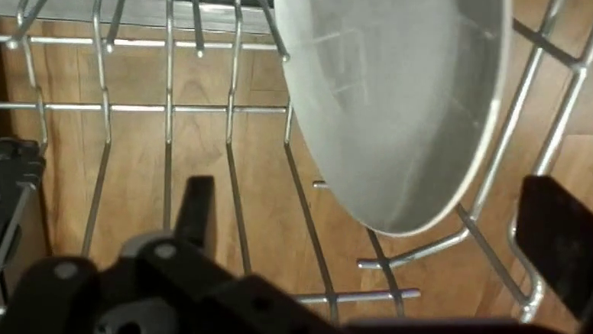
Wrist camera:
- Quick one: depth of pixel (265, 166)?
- 1.148 metres
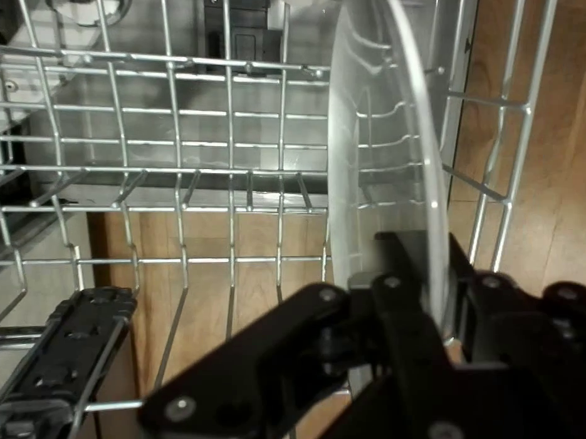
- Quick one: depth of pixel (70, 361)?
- 0.318 metres
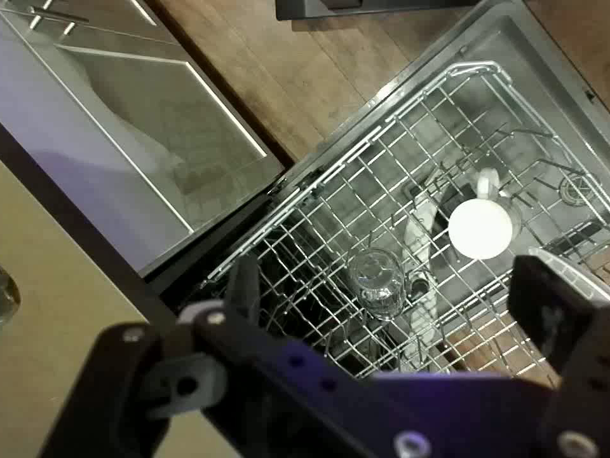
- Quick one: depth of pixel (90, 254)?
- 0.464 metres
